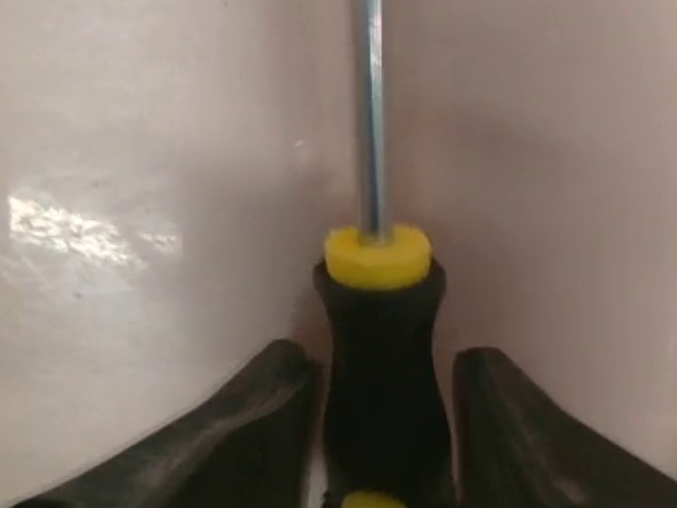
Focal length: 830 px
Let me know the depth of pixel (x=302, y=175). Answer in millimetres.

Looks like 135 millimetres.

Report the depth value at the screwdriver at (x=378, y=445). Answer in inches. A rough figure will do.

5 inches from the camera.

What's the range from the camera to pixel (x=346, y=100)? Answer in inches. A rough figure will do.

Its depth is about 5 inches.

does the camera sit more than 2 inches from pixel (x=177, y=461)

Yes

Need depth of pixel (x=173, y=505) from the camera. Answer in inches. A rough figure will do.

It's about 3 inches away.

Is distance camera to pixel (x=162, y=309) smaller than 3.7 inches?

No

